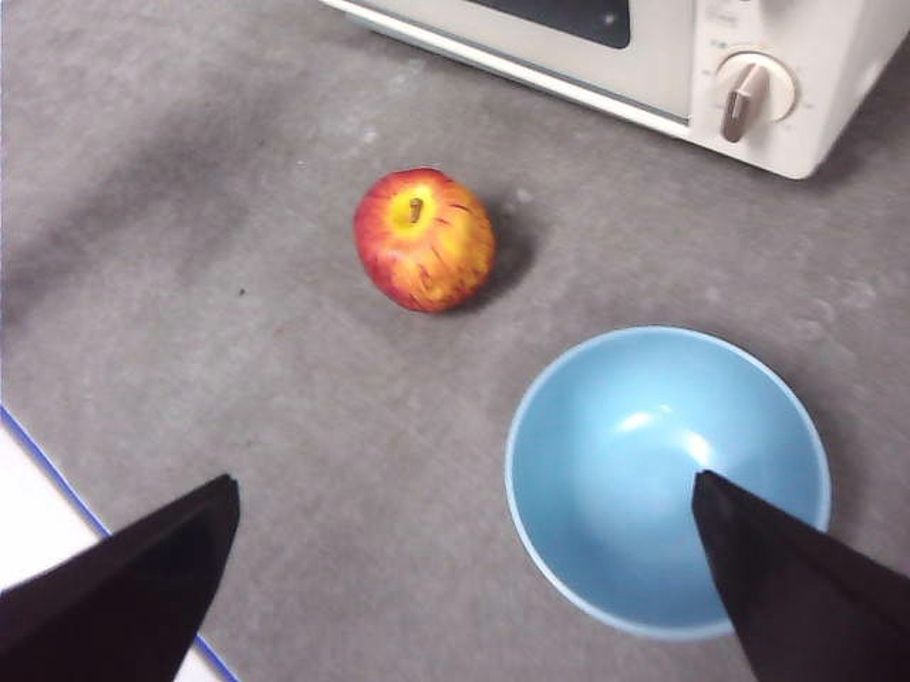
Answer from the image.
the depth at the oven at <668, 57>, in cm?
30.8 cm
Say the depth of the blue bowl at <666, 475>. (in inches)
11.8 in
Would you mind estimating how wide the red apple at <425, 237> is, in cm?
7.8 cm
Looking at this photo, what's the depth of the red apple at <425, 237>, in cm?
31.9 cm
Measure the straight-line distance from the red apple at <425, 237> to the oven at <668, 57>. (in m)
0.145 m
